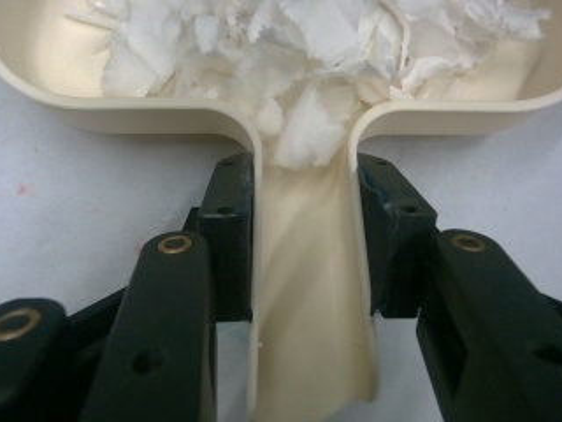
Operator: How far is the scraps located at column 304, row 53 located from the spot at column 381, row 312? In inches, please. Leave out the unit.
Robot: 2.5
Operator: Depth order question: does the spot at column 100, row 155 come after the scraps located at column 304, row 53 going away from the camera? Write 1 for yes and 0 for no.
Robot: 1
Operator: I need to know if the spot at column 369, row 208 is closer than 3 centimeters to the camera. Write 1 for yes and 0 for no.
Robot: 0
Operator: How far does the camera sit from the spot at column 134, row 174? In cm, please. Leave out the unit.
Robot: 12.2
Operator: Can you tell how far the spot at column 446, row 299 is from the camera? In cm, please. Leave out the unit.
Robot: 6.5
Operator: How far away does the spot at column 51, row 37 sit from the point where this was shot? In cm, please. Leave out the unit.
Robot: 11.4
